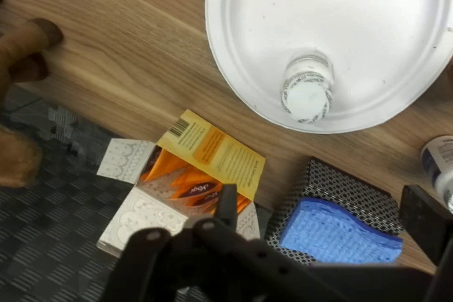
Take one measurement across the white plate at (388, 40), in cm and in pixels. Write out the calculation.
Real span ≈ 20.4 cm
Opposite edges: (218, 66), (445, 66)
Span in pixels = 445 - 218 = 227 px
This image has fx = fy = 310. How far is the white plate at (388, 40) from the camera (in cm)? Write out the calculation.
Distance from the camera = focal length · real span / span in pixels = 310 · 20.4 / 227 = 27.9 cm
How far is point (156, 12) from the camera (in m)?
0.31
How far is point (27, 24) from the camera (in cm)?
31.3
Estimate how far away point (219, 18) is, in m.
0.28
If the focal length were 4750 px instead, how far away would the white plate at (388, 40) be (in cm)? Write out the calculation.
Distance from the camera = focal length · real span / span in pixels = 4750 · 20.4 / 227 = 426.9 cm
